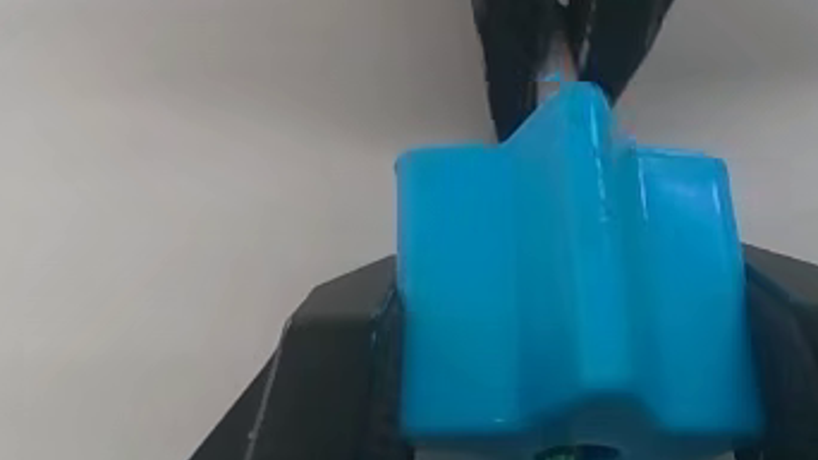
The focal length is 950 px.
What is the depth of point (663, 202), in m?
0.086
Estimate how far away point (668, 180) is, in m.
0.087
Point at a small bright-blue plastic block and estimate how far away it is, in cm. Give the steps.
Position in the image: (570, 262)
Edge pixels: (403, 300), (743, 289)
Apparent size = sqrt((743 - 403)^2 + (300 - 289)^2) = 340 px
Physical size ≈ 3.0 cm
Depth = focal length * physical size / apparent size = 950 * 3.0 / 340 = 8.4 cm
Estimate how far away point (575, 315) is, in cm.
7.5
